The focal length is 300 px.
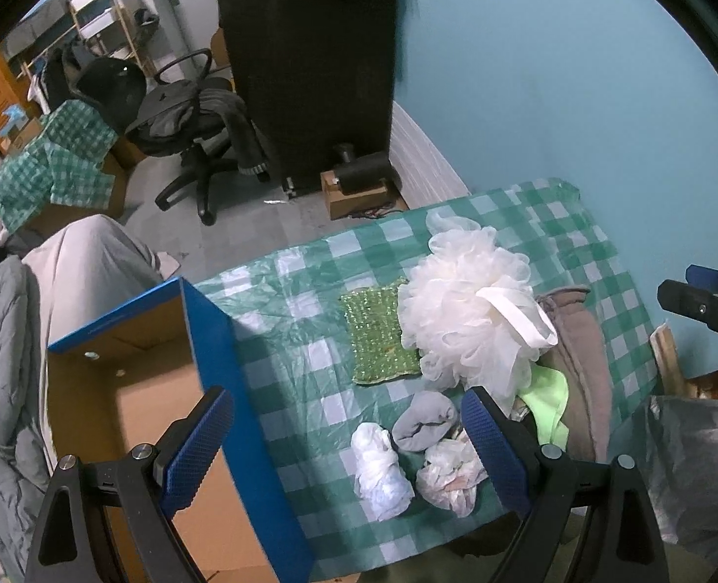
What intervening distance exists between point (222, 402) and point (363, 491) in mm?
210

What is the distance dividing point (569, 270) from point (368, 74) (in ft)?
2.797

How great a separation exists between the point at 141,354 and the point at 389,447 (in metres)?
0.318

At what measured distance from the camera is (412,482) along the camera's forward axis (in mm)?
264

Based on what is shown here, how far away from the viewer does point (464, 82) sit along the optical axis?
57.0cm

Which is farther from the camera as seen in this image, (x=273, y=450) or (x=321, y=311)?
(x=321, y=311)

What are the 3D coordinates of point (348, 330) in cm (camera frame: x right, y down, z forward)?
(-1.1, 4.3, 33.2)

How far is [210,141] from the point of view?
51.84 inches

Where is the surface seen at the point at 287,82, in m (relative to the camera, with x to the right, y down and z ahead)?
(-0.208, -0.638, 0.741)

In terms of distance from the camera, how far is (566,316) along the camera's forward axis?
257mm

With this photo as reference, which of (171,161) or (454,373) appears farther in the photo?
(171,161)

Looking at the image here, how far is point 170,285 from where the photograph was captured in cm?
23.2

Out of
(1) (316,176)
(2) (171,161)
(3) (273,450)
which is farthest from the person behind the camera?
(2) (171,161)

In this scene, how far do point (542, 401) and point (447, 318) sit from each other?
0.132m

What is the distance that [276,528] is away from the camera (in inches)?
7.58

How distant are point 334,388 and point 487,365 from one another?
16.2cm

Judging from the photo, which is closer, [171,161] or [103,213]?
[103,213]

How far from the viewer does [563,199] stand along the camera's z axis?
1.361 feet

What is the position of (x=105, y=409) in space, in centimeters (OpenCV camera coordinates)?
(-31.1, 14.2, 25.2)

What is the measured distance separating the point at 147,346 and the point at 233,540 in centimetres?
25.5

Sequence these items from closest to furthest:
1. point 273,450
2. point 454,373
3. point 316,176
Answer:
point 454,373 → point 273,450 → point 316,176

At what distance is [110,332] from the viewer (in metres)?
0.238

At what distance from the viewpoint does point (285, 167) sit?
108.3 centimetres
